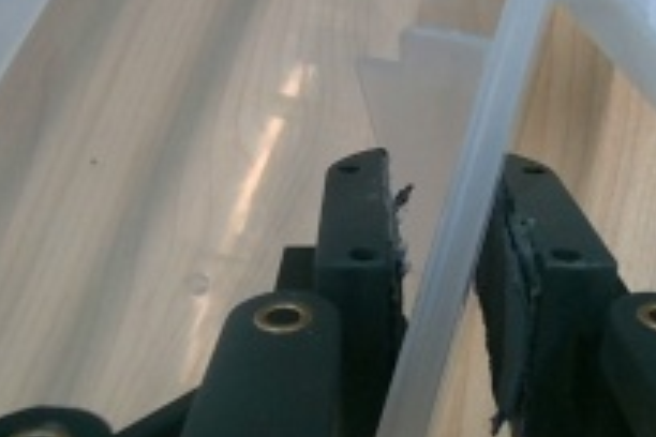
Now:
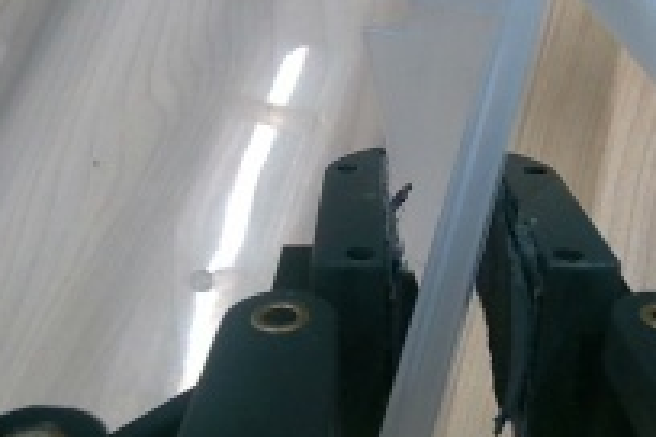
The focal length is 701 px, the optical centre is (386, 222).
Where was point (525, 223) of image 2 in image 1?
on the gripper
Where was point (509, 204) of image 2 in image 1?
on the gripper
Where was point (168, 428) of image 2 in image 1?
on the gripper
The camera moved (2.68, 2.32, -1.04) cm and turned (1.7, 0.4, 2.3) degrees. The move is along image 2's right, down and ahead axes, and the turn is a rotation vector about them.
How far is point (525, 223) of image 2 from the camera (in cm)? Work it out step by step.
In image 1: it moves with the camera, so can't triangulate
Depth by eye ~ 8.8 cm
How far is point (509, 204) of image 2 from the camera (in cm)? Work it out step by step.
In image 1: it moves with the camera, so can't triangulate
Depth by eye ~ 9.5 cm
